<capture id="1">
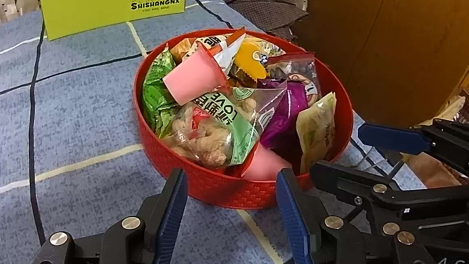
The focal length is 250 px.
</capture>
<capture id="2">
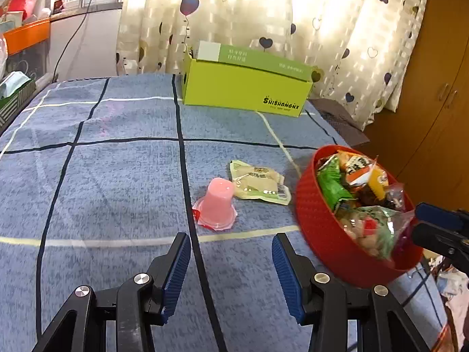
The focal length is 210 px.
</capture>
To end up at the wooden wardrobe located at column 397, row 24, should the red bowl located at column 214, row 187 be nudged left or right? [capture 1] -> Right.
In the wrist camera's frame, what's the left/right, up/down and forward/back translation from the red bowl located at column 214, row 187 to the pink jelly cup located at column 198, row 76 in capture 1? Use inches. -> Left: 0.5 inches, up: 3.2 inches and forward: 0.5 inches.
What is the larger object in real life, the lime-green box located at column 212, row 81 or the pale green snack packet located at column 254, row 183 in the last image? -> The lime-green box.
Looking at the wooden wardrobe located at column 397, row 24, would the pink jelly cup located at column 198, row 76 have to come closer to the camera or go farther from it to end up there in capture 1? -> Farther.
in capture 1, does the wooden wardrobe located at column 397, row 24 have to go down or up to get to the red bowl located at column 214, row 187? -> Down.
